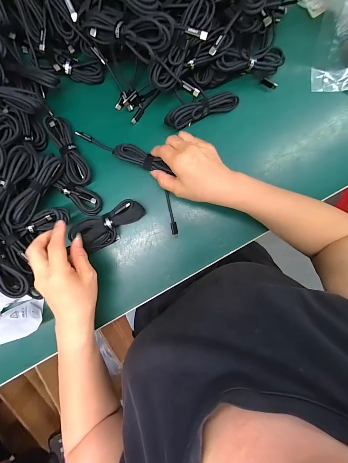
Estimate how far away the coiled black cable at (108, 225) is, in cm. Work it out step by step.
Edges: (71, 240), (142, 205)
True size ≈ 11.9 cm
Apparent size = sqrt((142 - 71)^2 + (240 - 205)^2) = 79 px
Focal length ≈ 230 px
Distance from the camera = focal length * true size / apparent size = 230 * 11.9 / 79 = 34.6 cm
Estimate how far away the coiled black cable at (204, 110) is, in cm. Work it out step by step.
Edges: (164, 123), (238, 96)
True size ≈ 11.8 cm
Apparent size = sqrt((238 - 164)^2 + (123 - 96)^2) = 79 px
Distance from the camera = focal length * true size / apparent size = 230 * 11.8 / 79 = 34.4 cm
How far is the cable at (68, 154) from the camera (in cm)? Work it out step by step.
Edges: (52, 114), (82, 186)
True size ≈ 12.0 cm
Apparent size = sqrt((82 - 52)^2 + (186 - 114)^2) = 78 px
Distance from the camera = focal length * true size / apparent size = 230 * 12.0 / 78 = 35.4 cm
